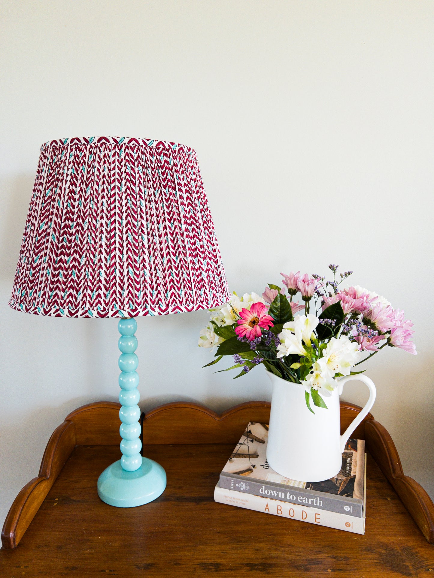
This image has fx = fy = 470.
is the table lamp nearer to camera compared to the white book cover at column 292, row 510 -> Yes.
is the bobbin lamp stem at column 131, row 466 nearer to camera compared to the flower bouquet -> No.
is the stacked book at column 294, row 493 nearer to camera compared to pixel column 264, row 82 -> Yes.
